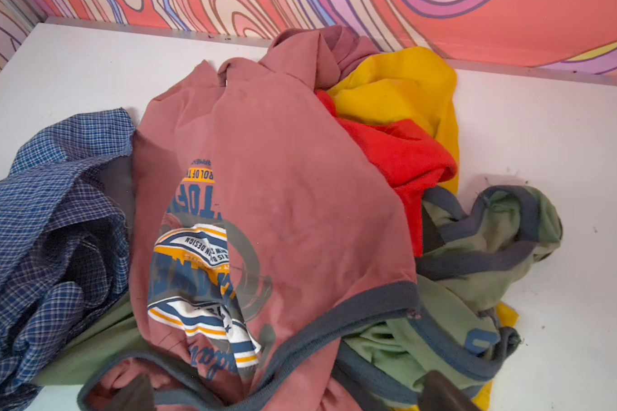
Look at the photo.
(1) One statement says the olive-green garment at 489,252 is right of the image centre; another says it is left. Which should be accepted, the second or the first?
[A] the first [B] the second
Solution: A
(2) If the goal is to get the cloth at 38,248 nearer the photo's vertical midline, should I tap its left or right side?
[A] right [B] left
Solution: B
